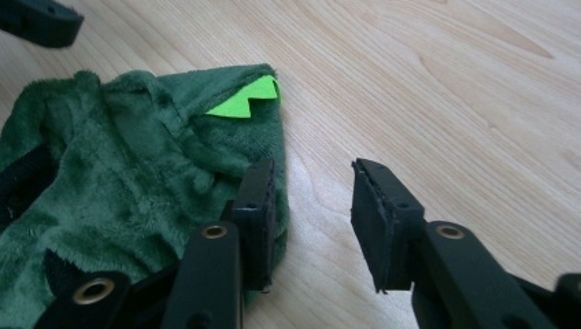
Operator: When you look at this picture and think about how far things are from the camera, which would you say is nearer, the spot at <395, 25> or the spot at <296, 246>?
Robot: That would be the spot at <296, 246>.
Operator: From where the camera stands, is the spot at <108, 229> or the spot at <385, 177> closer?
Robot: The closer one is the spot at <385, 177>.
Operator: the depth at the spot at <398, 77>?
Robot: The depth is 178 millimetres.
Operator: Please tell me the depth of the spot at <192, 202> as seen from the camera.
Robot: 148 millimetres.
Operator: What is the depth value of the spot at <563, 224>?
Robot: About 138 millimetres from the camera.
